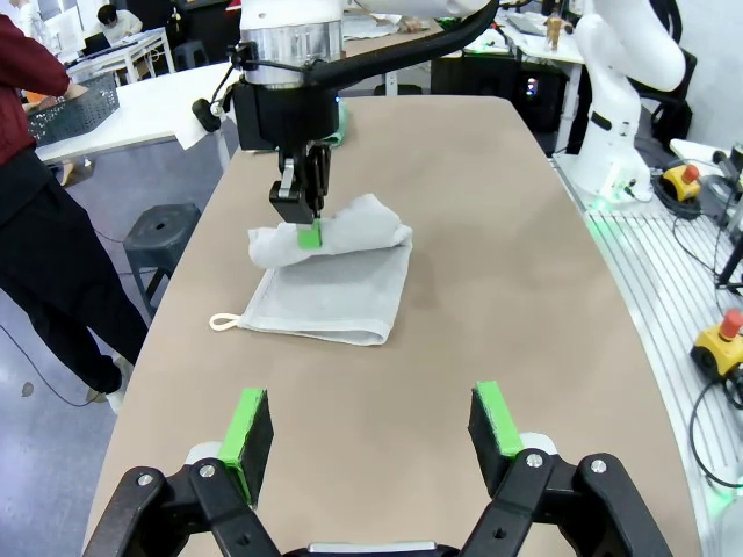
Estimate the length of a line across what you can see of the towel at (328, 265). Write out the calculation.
Real size ≈ 19.1 cm
Opposite edges: (251, 258), (407, 274)
Size in pixels = √((407 − 251)² + (274 − 258)²) = 157 px
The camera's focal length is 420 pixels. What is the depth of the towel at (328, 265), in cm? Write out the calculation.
Depth = focal length × real size ÷ size in pixels = 420 × 19.1 ÷ 157 = 51.1 cm
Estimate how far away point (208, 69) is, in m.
1.307
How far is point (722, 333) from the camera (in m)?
0.499
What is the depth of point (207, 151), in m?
2.694
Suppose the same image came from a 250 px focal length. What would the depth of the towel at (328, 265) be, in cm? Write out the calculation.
Depth = focal length × real size ÷ size in pixels = 250 × 19.1 ÷ 157 = 30.4 cm
